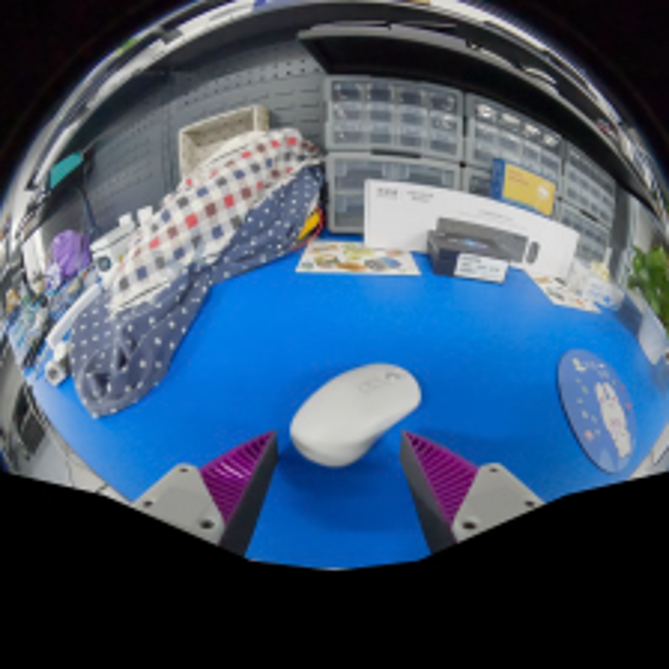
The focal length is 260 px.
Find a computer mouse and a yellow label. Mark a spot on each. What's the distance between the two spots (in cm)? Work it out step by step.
Computer mouse: at (347, 413), depth ~ 19.0 cm
Yellow label: at (524, 186), depth ~ 34.7 cm
Gap across the image ~ 50.9 cm
Depth gap = 34.7 - 19.0 = 15.7 cm
Straight-line distance = sqrt(gap across the image**2 + depth gap**2) = sqrt(50.9**2 + 15.7**2) = 53.3 cm
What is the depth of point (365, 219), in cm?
46.1
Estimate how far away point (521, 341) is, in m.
0.286
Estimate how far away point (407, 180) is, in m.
0.454
